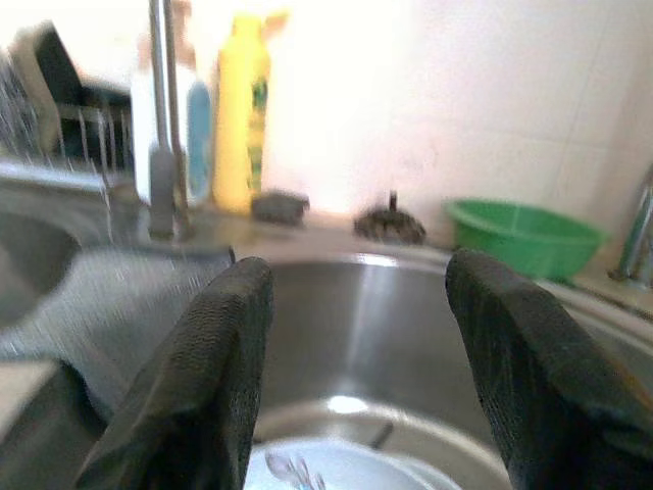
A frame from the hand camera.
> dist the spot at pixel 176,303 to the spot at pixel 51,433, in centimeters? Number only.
10.7
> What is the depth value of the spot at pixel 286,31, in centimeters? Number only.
42.0
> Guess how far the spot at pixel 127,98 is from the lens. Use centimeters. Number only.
41.7
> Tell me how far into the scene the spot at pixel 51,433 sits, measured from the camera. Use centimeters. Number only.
18.3
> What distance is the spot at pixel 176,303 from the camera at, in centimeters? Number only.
27.8
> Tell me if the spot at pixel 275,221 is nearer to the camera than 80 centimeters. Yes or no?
yes
